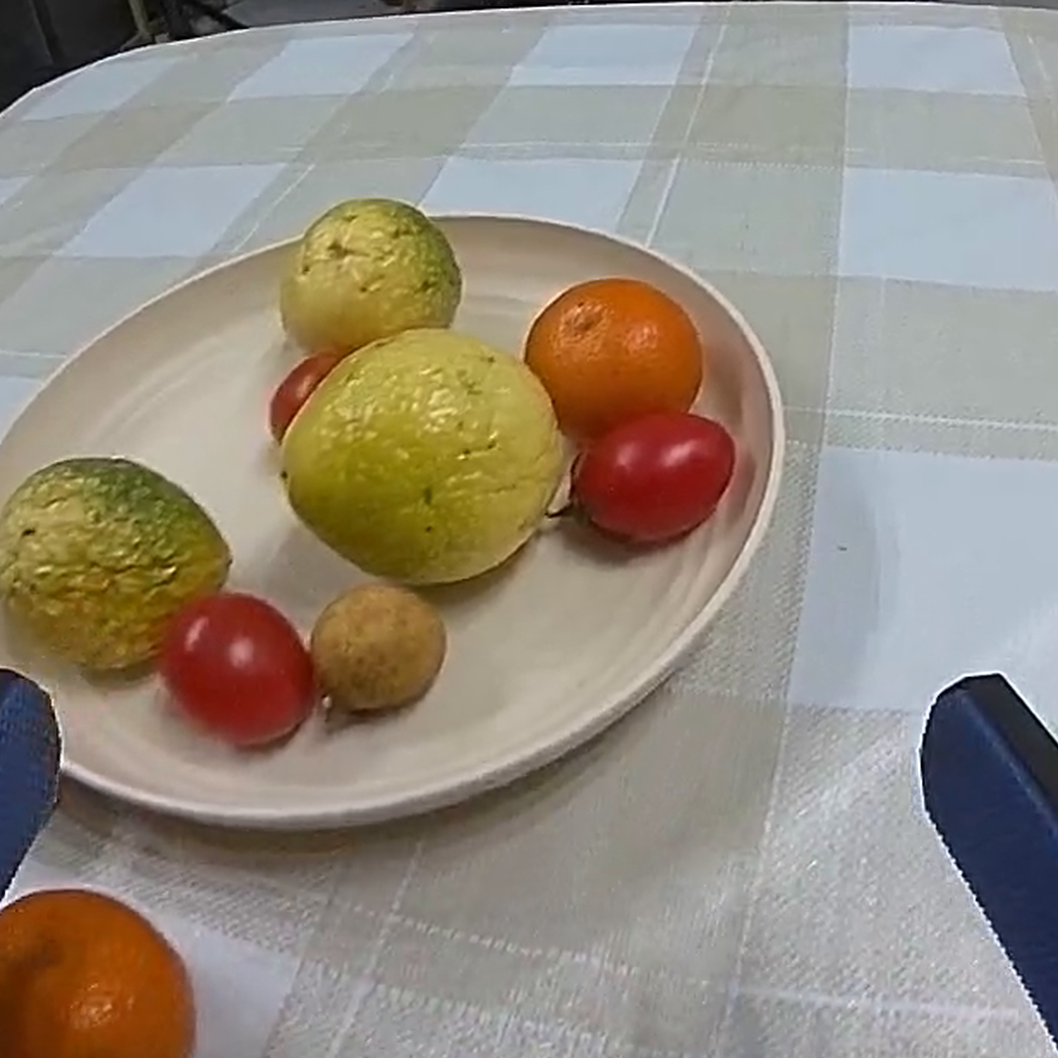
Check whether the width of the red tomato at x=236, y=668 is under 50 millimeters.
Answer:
yes
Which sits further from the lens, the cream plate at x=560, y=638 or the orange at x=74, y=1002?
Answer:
cream plate
